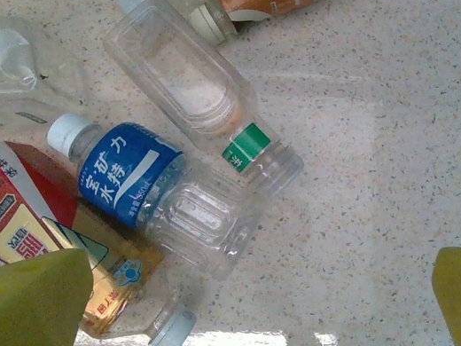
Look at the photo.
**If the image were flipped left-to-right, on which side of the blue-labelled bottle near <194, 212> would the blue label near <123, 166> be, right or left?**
Right.

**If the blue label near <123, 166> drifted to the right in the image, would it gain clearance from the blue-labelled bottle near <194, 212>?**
No.

